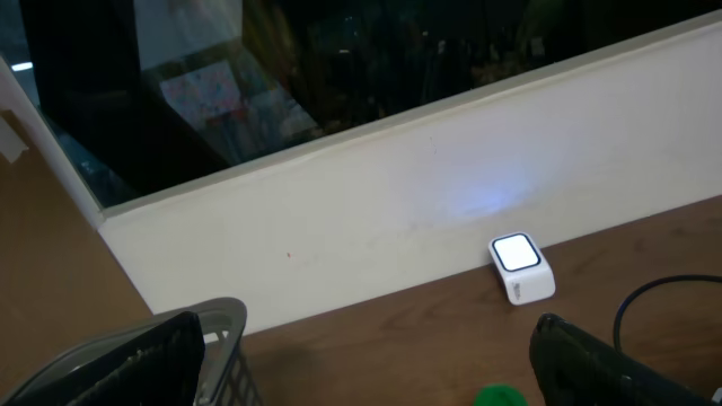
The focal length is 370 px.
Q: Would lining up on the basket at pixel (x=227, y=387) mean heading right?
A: No.
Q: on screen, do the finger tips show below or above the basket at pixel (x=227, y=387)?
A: Above.
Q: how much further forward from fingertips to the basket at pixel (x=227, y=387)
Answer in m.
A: 0.189 meters.
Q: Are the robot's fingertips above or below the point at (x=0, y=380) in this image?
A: Above.
